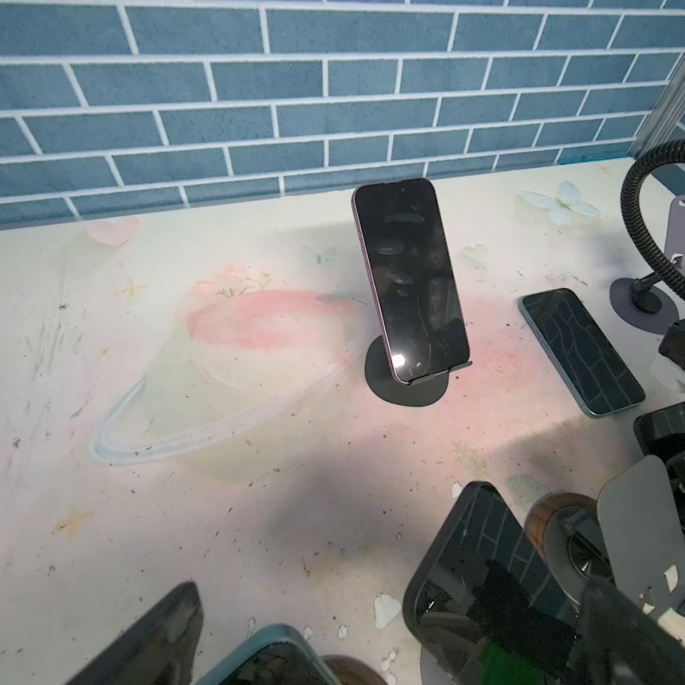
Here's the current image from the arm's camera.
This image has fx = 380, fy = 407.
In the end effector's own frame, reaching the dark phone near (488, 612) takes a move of 0.048 m to the right, 0.082 m down and 0.050 m forward.
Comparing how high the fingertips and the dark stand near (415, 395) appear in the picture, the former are lower.
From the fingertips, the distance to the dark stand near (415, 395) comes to 0.274 m.
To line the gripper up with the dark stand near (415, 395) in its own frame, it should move 0.030 m to the right and 0.093 m down.
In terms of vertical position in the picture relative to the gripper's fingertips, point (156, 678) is further down.
